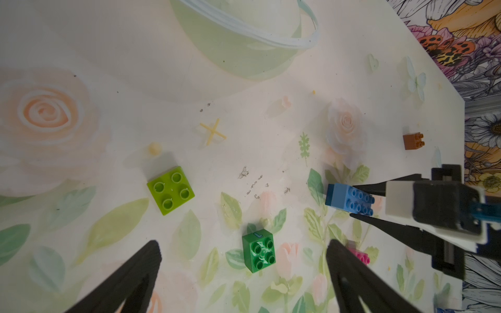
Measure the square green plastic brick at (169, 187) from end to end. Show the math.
Actual size ~ 3.2 cm
Endpoints: (162, 174), (179, 206)
Apparent size = sqrt((179 - 162)**2 + (206 - 174)**2) = 36 px
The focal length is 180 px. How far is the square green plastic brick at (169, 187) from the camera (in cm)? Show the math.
Distance = focal length * actual size / apparent size = 180 * 3.2 / 36 = 16.0 cm
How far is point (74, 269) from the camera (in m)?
0.14
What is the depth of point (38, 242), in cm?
13.6
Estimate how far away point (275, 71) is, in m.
0.25
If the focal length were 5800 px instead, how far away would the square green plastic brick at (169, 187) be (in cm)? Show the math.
Distance = focal length * actual size / apparent size = 5800 * 3.2 / 36 = 515.6 cm
